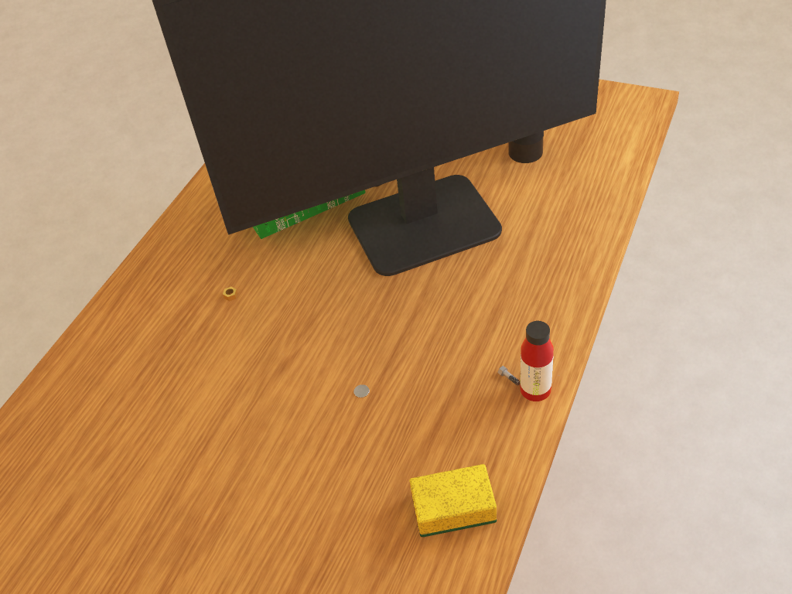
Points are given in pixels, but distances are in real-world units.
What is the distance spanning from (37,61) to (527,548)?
98.45 inches

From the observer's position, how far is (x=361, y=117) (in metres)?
1.26

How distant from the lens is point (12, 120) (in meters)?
2.96

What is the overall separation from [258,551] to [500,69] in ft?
2.45

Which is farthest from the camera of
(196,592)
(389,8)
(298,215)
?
(298,215)

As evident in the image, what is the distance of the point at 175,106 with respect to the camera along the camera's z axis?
2.93m

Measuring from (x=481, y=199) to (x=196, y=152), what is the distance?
1515mm

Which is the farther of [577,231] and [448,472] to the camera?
[577,231]

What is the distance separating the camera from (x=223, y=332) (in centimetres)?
134.4

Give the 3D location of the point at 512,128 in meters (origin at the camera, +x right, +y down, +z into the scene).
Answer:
(0.181, -0.263, 1.379)

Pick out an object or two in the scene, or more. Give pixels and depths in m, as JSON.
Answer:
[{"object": "coin", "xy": [361, 390], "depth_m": 1.244}, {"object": "monitor", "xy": [376, 105], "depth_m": 1.253}]

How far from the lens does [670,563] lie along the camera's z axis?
1.74 meters

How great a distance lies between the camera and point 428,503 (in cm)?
107.6

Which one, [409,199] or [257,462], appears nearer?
[257,462]

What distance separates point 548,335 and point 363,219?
0.46 meters

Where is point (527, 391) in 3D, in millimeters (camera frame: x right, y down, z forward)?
(177, 128, 1199)

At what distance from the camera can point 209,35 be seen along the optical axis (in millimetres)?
1088

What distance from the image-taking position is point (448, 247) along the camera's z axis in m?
1.41
